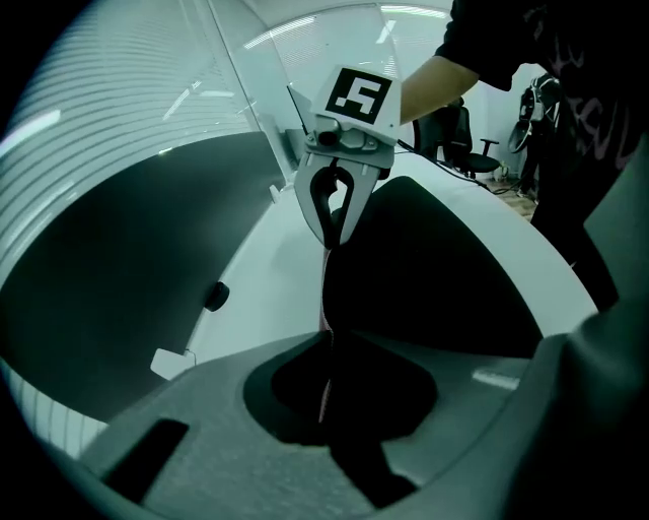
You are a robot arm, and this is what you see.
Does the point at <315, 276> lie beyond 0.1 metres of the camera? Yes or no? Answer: yes
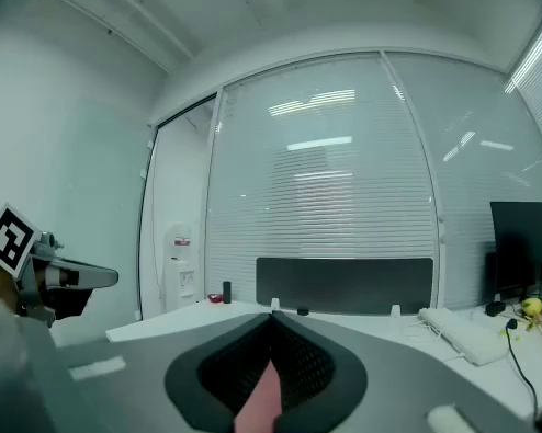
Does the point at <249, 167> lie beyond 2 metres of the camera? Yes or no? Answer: no
